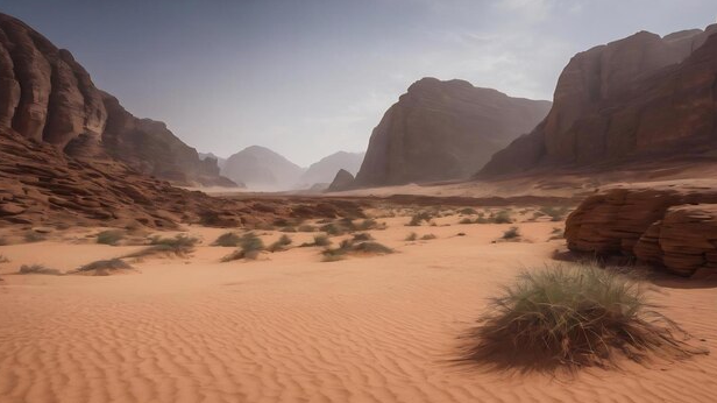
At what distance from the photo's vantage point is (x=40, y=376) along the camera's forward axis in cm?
323

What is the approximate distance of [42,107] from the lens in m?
51.6

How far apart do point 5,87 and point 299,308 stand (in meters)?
63.9

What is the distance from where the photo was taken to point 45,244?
545 inches

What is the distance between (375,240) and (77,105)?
213 feet

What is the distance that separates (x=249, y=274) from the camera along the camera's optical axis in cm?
935

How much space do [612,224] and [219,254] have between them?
12.6m

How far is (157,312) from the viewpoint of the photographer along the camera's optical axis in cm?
539

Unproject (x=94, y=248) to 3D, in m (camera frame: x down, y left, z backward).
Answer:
(1.80, 10.03, -13.51)

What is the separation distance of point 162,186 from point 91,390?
29114 mm

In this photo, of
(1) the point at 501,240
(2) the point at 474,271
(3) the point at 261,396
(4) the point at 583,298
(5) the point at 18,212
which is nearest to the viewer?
(3) the point at 261,396

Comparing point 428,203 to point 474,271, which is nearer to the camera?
point 474,271

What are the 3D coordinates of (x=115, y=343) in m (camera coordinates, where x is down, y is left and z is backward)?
(1.64, 2.80, -4.11)

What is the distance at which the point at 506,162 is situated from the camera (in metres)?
61.8

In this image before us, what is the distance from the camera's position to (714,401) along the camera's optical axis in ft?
8.36

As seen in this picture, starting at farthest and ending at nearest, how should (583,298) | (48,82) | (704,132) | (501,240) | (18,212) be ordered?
(48,82) → (704,132) → (18,212) → (501,240) → (583,298)

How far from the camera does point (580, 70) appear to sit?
58.3m

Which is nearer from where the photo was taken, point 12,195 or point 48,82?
point 12,195

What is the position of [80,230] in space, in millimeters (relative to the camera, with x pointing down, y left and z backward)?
(1368, 13270, -16975)

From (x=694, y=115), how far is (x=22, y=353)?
178 ft

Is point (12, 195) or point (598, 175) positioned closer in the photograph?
point (12, 195)

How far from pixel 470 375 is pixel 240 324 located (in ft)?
10.3

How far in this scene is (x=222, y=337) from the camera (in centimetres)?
435
